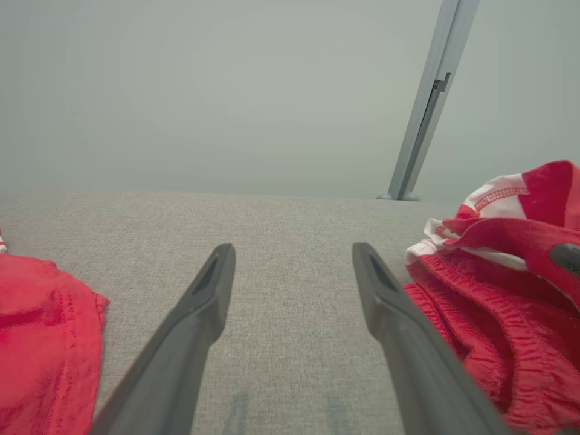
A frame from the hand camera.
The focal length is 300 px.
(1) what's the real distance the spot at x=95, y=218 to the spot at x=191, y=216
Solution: 92 mm
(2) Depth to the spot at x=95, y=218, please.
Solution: 297 mm
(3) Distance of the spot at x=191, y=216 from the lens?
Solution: 311 mm
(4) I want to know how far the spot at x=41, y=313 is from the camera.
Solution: 162 mm
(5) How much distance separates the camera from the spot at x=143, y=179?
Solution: 647 mm
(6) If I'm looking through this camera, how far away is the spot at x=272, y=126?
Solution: 606 mm
